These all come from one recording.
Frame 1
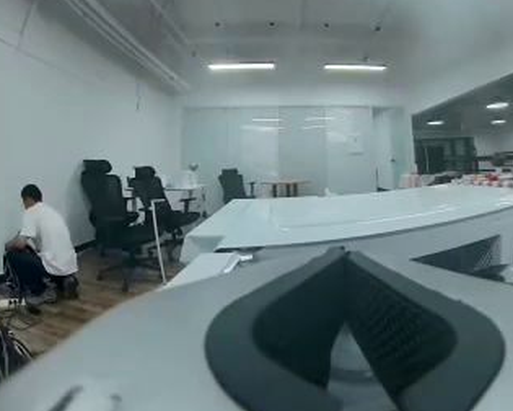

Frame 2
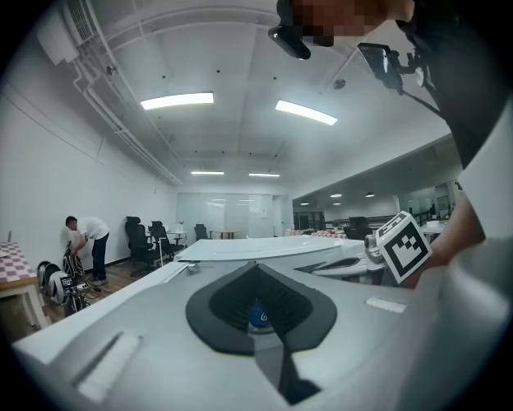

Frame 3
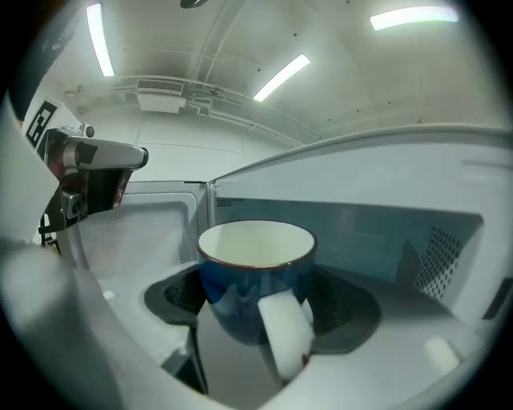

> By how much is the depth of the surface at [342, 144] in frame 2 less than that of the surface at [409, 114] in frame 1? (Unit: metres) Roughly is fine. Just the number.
1.9
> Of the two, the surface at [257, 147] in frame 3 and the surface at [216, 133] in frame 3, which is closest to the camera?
surface at [216, 133] in frame 3
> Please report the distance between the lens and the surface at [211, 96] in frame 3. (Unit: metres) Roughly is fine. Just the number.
2.1
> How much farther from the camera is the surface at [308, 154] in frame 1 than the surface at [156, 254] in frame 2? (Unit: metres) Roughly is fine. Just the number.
3.4
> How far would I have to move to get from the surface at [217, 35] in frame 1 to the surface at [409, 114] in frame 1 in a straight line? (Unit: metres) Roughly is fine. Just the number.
5.0
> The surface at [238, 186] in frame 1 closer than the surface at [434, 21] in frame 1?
no
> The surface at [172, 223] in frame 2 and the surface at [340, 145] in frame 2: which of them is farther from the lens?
surface at [172, 223] in frame 2
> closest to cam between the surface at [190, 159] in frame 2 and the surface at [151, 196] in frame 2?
surface at [151, 196] in frame 2
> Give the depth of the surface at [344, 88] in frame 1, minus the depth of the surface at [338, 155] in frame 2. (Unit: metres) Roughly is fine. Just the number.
1.8
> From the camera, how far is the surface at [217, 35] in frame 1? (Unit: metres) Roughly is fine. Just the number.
4.6
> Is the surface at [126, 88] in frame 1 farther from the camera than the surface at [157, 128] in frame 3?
yes
